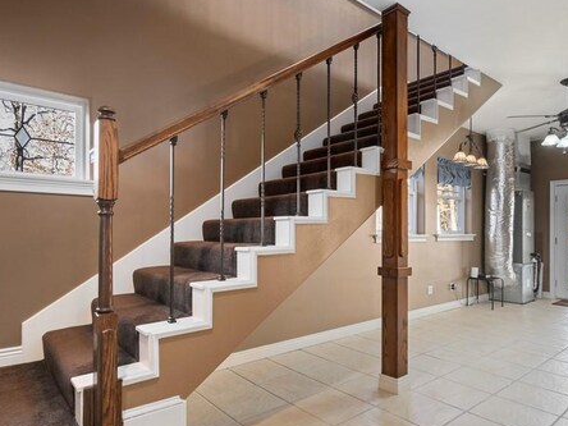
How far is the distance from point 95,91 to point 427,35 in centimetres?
275

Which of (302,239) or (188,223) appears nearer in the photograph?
(302,239)

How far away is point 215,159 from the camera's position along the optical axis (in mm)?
3419

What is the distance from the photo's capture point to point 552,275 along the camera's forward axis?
22.3ft

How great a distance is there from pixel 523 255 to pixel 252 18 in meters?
5.75

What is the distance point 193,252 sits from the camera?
9.07ft

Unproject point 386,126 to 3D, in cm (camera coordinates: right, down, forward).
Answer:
(78, -65, 292)

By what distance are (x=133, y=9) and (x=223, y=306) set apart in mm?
2414

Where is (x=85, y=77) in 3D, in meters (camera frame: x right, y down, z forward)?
(-1.40, -0.95, 2.82)

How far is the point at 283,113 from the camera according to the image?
395 centimetres

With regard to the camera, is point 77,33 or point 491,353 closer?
point 77,33

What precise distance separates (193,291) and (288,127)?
2378 mm

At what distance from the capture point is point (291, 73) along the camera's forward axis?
254cm

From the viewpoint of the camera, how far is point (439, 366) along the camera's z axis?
3.37 m

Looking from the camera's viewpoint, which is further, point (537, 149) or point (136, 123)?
point (537, 149)

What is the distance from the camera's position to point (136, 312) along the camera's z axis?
7.33 ft

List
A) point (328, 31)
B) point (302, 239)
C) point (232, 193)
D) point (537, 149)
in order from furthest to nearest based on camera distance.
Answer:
point (537, 149)
point (328, 31)
point (232, 193)
point (302, 239)

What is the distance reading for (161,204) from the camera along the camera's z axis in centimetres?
312

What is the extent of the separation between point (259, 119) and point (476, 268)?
15.2 feet

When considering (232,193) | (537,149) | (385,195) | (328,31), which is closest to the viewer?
(385,195)

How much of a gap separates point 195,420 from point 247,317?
92cm

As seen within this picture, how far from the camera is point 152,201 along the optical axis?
3.07 metres

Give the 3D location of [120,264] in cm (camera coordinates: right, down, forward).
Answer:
(-122, 39, 290)
